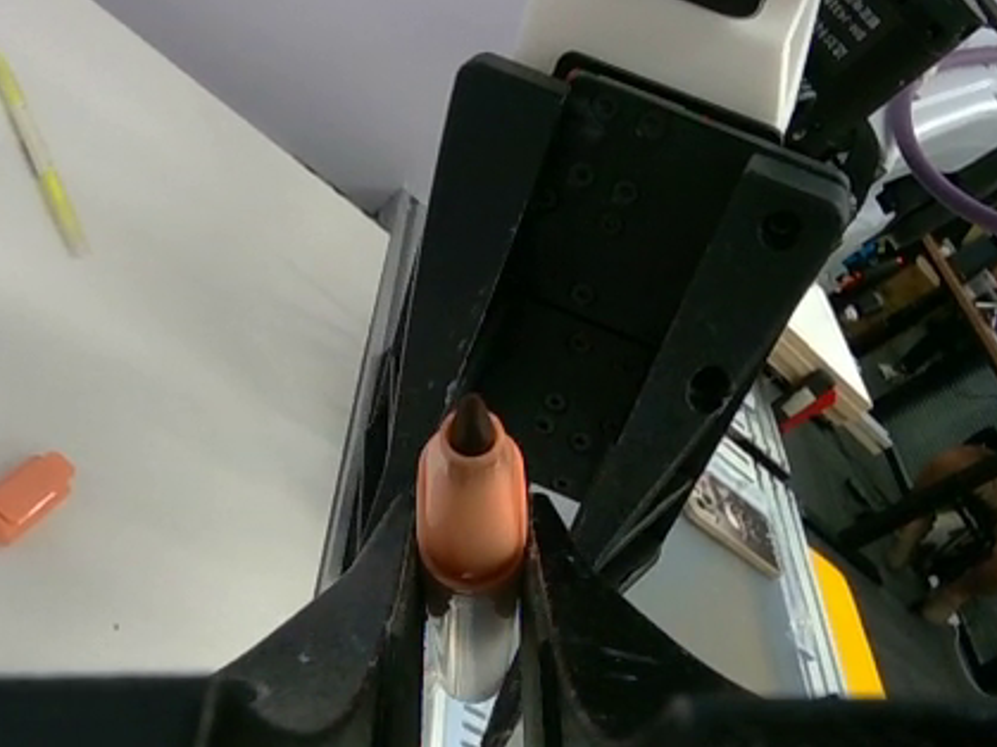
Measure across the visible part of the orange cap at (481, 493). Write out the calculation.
Actual size ~ 1.4 cm
Edge pixels: (417, 493), (527, 493)
Size in the image = 527 - 417 = 110 px
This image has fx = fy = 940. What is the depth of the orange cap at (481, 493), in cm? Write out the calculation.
Distance from the camera = focal length * actual size / size in the image = 940 * 1.4 / 110 = 12.0 cm
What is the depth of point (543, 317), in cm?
20.8
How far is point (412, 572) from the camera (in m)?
0.114
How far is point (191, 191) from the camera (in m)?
0.597
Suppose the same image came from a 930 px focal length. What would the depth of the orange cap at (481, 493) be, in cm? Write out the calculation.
Distance from the camera = focal length * actual size / size in the image = 930 * 1.4 / 110 = 11.8 cm
